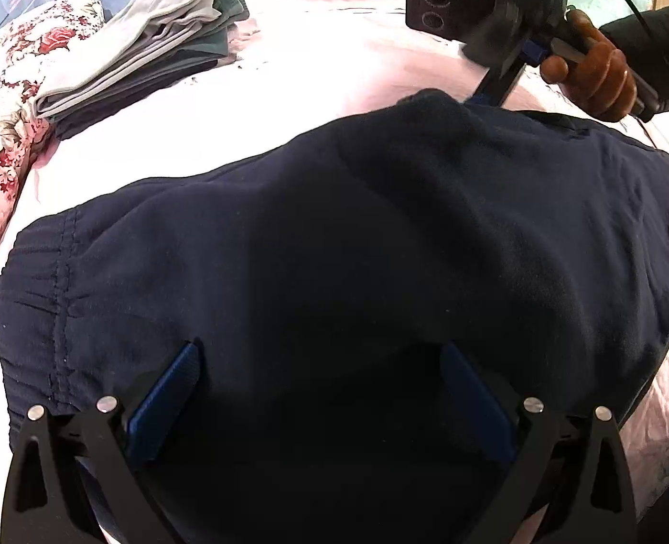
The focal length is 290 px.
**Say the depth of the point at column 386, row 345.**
approximately 0.109 m

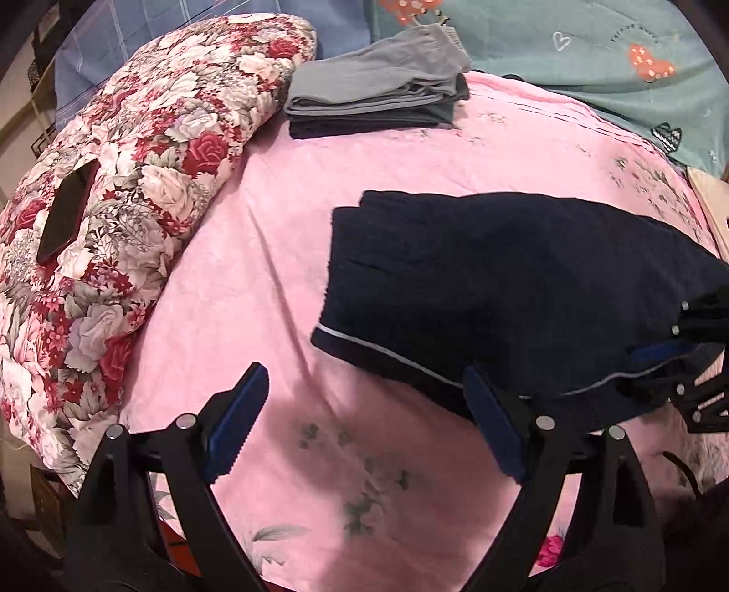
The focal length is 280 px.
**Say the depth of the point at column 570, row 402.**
approximately 0.143 m

